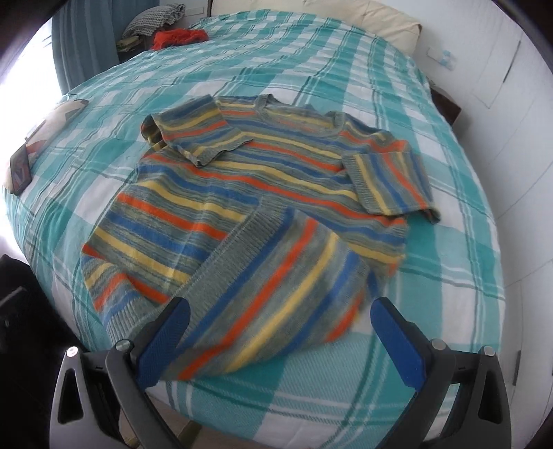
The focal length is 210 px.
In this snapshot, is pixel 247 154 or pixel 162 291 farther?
pixel 247 154

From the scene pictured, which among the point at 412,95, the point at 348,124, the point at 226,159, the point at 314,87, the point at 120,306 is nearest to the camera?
the point at 120,306

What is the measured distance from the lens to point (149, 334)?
70 mm

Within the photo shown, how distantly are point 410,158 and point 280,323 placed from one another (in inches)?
12.51

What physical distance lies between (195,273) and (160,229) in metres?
0.067

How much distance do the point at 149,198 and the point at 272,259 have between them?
0.161 meters

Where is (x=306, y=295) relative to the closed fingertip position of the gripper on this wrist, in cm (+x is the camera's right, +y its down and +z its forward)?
(2.4, 1.5, 5.0)

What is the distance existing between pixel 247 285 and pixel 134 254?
0.127 metres

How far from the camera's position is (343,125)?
1.059 ft

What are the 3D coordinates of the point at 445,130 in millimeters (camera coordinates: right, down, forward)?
(480, -307, 410)

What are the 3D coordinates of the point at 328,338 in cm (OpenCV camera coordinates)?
(4.4, 8.9, 16.8)

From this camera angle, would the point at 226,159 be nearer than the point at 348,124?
Yes

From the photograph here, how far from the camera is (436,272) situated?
21.1 centimetres

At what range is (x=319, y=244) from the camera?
0.645 ft

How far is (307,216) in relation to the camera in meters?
0.211

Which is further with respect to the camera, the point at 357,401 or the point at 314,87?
the point at 314,87

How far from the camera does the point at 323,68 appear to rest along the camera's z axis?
56.7cm

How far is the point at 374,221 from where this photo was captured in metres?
0.237

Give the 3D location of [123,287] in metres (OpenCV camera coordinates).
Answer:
(-0.141, 0.046, 0.153)

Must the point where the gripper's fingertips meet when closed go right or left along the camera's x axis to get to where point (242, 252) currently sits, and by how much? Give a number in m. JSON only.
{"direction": "left", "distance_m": 0.034}

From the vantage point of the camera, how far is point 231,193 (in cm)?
23.4

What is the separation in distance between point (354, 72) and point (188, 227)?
2.780 feet

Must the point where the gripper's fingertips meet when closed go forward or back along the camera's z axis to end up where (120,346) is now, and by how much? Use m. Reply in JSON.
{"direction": "back", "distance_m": 0.071}

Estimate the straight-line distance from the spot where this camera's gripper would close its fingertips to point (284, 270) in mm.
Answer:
64

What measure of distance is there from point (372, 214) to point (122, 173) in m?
0.362

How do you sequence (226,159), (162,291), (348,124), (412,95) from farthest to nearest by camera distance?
(412,95) > (348,124) > (226,159) > (162,291)

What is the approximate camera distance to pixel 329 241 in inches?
7.61
